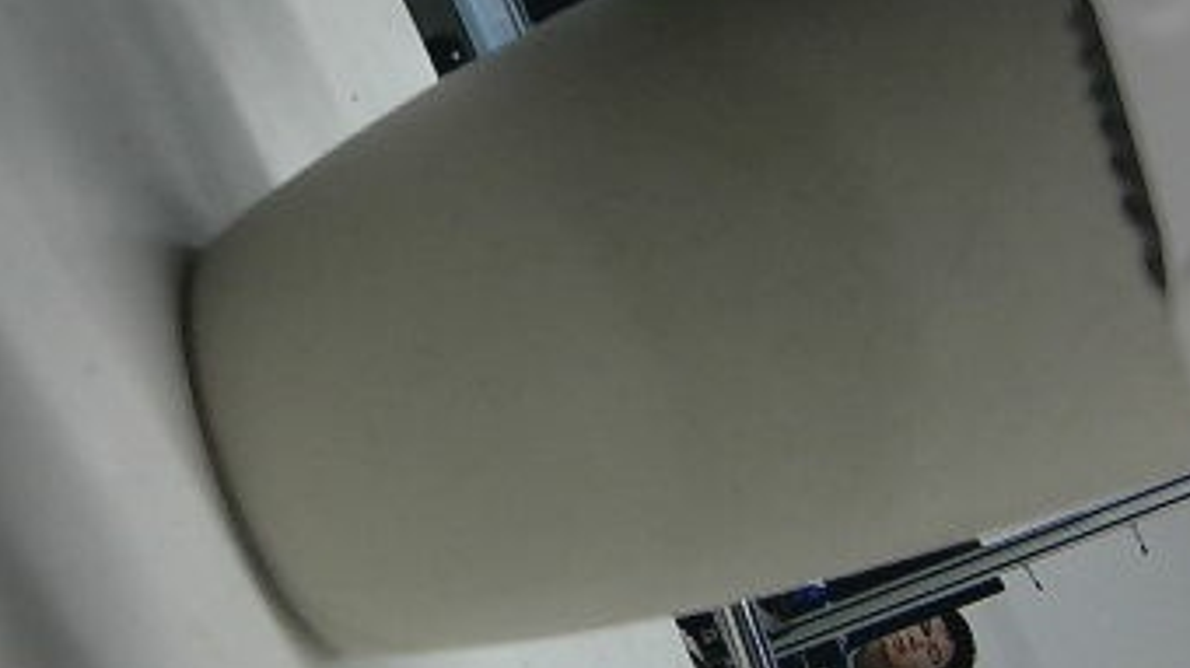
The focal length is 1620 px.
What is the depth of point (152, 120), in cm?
20.1
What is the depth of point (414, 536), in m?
0.16
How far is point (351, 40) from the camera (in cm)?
38.2
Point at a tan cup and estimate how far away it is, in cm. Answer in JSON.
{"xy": [733, 292], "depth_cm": 14.2}
